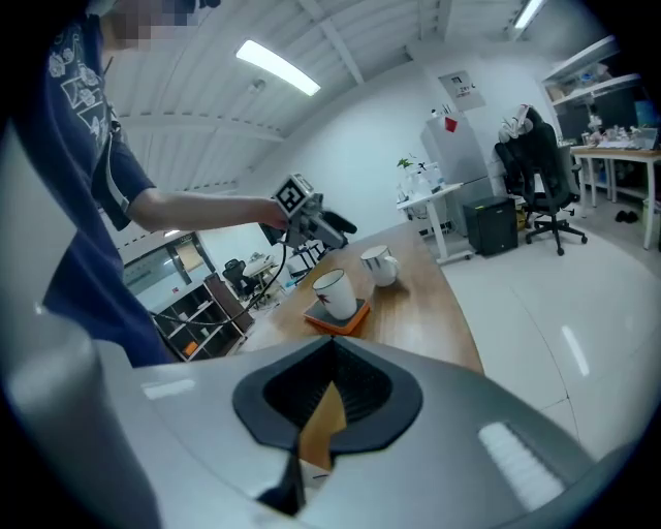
Q: Work out which of the plain white cup at 379,262 and the spot at pixel 385,200 is closer to the camera.
A: plain white cup at 379,262
Q: Compute the norm of the vector from the plain white cup at 379,262 to the spot at pixel 476,269. Measure in feet. No need to be exact. Digits only.
A: 5
Q: Give me the depth of the spot at pixel 200,293. Measure in feet. No need to be exact. Digits only.
A: 6
Q: How much distance separates the camera from the spot at pixel 476,269? Measure in feet. No need to be exact. Digits only.
A: 4
Q: distance from camera to the spot at pixel 208,163? Measure in feet. No need to be exact. Digits only.
A: 7
Q: Estimate how far from the lens the spot at pixel 468,244 is. Measure in feet. No need to be exact. Digits only.
A: 5
